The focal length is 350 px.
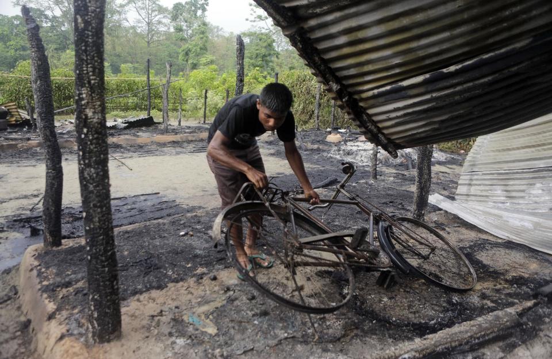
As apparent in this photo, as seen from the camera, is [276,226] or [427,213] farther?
[427,213]

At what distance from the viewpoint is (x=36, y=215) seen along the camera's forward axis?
5.21 metres

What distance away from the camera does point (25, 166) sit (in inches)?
323

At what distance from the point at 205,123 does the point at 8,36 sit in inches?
935

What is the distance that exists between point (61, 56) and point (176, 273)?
34.2m

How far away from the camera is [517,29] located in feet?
6.38

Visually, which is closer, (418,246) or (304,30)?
(304,30)

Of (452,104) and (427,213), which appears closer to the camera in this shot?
(452,104)

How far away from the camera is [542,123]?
4.52 m

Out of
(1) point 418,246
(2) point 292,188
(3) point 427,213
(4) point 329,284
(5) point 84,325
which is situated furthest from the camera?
(2) point 292,188

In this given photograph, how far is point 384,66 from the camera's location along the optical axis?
2.29 meters

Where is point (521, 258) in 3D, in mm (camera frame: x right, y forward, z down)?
(2699, 3889, 867)

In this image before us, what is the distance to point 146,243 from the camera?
12.4 feet

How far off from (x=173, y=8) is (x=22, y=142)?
33871mm

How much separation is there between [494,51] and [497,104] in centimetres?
56

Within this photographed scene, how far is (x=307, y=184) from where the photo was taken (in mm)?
3170

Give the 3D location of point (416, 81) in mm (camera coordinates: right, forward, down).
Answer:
(912, 2301, -640)

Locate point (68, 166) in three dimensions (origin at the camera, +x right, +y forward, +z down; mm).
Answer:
(-4928, 8398, -301)

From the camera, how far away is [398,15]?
1.97m

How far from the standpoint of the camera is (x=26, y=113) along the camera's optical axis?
15383 mm

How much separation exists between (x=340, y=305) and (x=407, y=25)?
1771mm

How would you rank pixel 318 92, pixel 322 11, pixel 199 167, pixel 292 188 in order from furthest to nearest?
1. pixel 318 92
2. pixel 199 167
3. pixel 292 188
4. pixel 322 11

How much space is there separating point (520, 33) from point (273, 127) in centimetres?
159
